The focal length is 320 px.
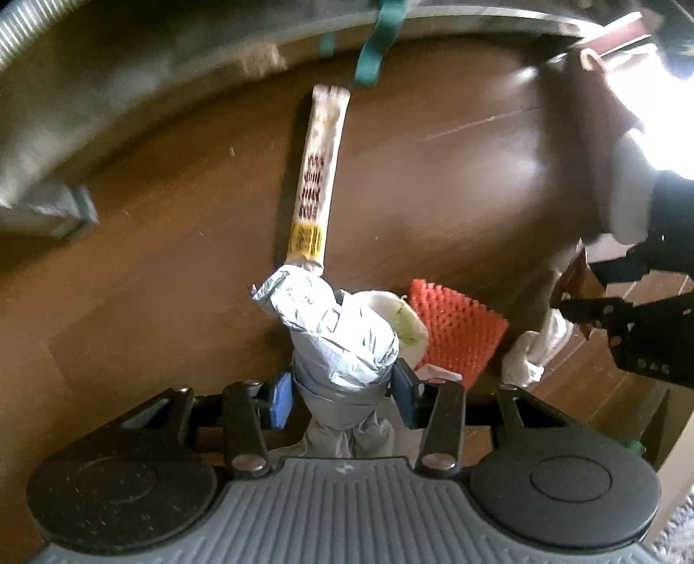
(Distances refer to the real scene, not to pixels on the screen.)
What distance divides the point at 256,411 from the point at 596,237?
399 millimetres

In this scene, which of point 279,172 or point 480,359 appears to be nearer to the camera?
point 279,172

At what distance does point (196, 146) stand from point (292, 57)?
0.333ft

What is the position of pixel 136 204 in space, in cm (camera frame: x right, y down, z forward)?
(-15.9, -6.3, 20.6)

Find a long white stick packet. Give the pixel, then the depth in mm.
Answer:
(319, 173), 223 mm

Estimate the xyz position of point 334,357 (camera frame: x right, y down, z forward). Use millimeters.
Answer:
(-3, 26, 119)

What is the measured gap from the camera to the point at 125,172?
0.659ft

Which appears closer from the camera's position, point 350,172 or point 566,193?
point 350,172

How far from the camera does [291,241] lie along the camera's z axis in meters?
0.226

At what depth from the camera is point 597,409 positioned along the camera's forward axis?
323 millimetres

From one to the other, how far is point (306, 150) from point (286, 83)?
0.216 ft

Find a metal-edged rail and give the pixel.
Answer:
(477, 21)

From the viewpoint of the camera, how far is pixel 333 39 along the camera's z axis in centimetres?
14.8

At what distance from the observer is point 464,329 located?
0.839 ft

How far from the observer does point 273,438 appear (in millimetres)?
244

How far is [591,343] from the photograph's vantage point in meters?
0.305

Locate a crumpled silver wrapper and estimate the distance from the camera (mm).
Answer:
(338, 330), 123 mm

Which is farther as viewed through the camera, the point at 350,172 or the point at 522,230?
the point at 522,230

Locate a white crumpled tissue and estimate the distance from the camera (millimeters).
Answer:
[537, 351], 247 millimeters

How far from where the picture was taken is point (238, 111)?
0.214 m

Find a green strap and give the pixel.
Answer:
(377, 47)

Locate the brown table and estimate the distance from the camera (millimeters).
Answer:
(152, 260), 213 millimeters

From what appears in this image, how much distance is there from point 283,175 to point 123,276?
5.78 inches
